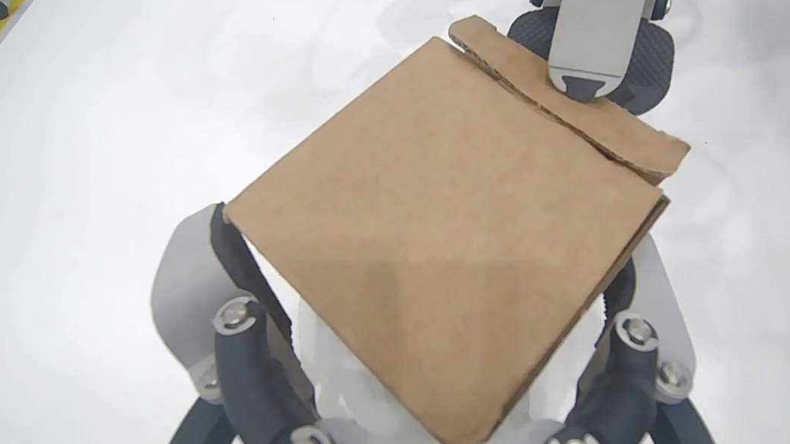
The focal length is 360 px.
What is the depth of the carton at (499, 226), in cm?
9.7
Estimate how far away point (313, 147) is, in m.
0.097
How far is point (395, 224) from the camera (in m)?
0.087
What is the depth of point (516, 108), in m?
0.102
